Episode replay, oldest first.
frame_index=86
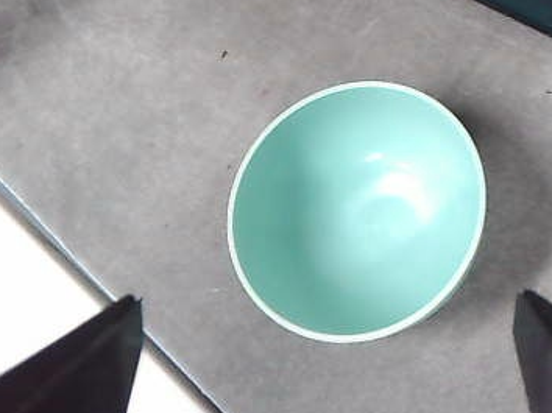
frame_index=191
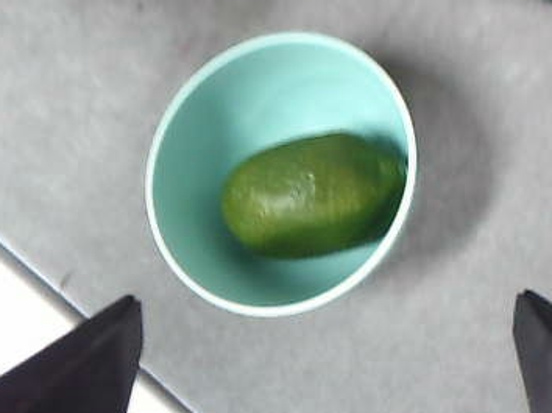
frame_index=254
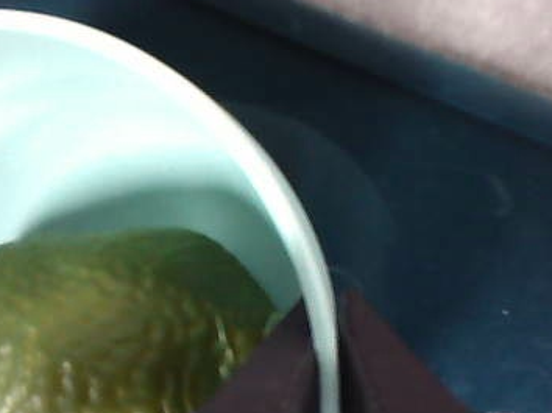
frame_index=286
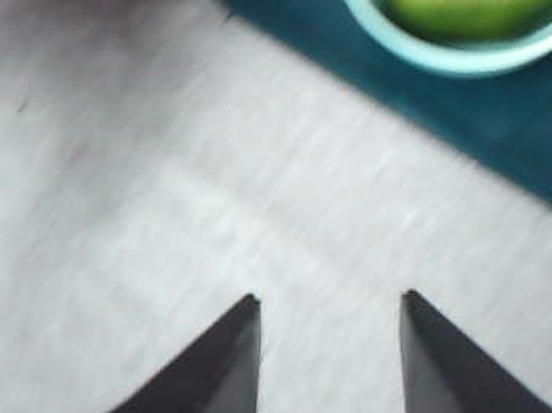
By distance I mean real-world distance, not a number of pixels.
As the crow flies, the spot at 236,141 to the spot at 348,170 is 2.4 in.
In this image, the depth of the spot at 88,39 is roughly 15.3 in.
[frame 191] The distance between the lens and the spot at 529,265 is 11.6 in.
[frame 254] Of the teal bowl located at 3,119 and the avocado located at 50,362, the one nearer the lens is the avocado.
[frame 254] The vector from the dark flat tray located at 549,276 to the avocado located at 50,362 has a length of 4.2 in.
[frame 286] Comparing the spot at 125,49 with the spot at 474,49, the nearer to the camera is the spot at 474,49.
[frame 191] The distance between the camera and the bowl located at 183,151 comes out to 12.8 in.
